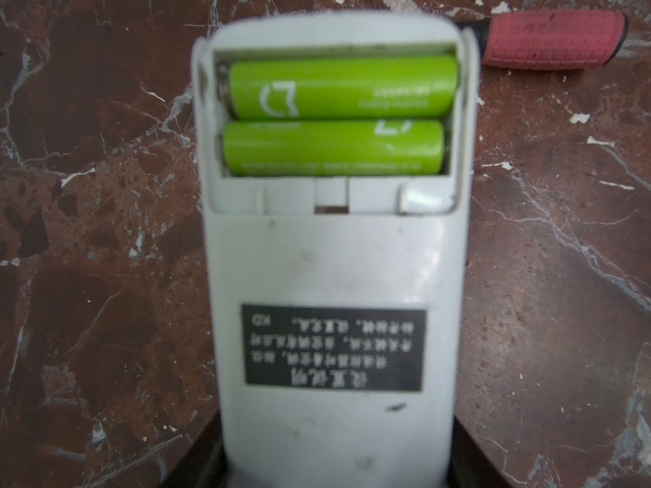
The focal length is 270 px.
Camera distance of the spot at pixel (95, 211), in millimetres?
186 mm.
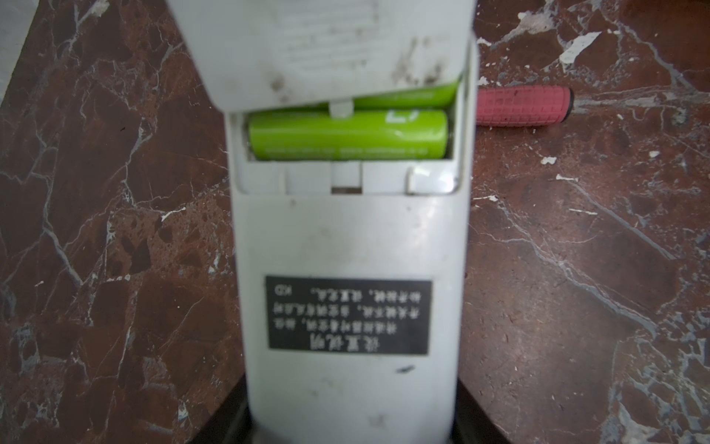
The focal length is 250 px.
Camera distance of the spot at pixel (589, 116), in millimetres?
160 mm.
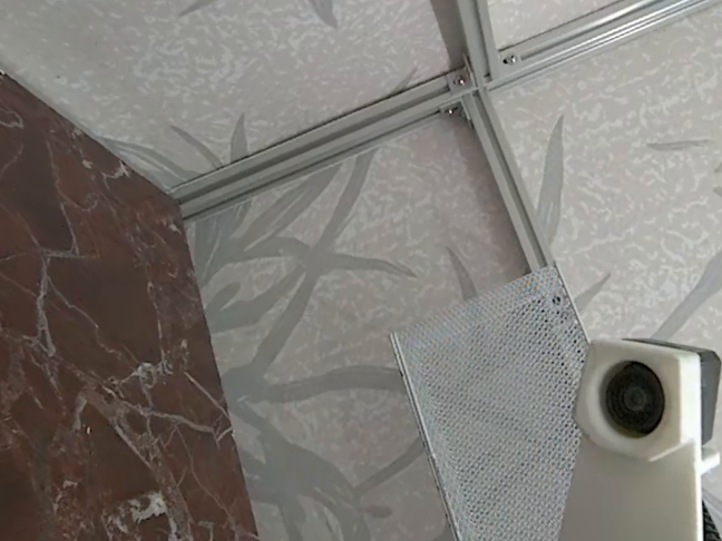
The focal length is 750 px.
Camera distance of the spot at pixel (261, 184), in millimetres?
933 mm.
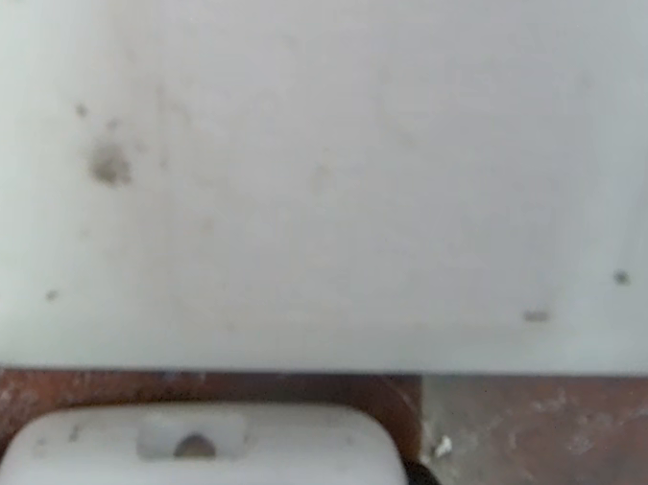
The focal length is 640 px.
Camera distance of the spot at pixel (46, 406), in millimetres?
90 mm.
